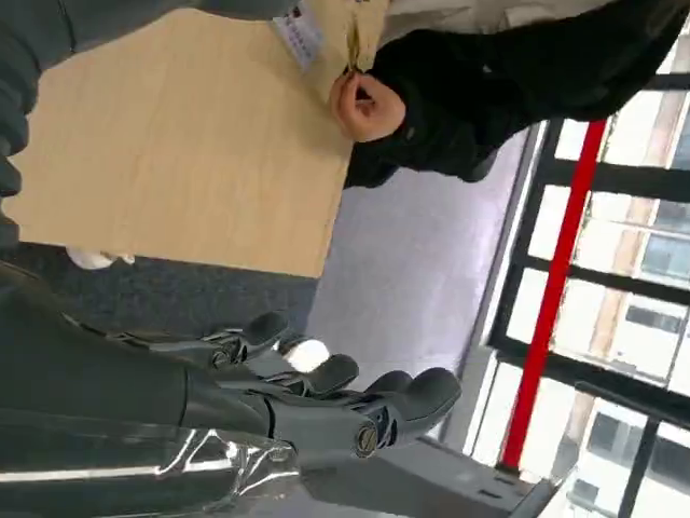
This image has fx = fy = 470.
> Tell me how far into the scene the spot at pixel x=505, y=371 sits, measured from the camera. [m] Roughly is fine. Number only.
3.4
> what is distance between the spot at pixel x=79, y=214 and the spot at pixel x=469, y=433
[m] Roughly is fine. Number only.
3.2
> Please report the distance between the lens and the spot at pixel x=79, y=214. [m] Roughly is fine. Number only.
0.4
> Quick one: the spot at pixel x=259, y=52 nearer the lens than the spot at pixel x=601, y=305?
Yes
> What's the depth to the spot at pixel x=425, y=251? [m] Roughly is fine. Number only.
2.5
> Estimate the camera's range to the spot at pixel x=469, y=433. [m] Roughly is fine. Number only.
3.2
> Work out how far the spot at pixel x=386, y=310 is from the camera's viewpoint. [m] Roughly is fine. Number only.
2.3
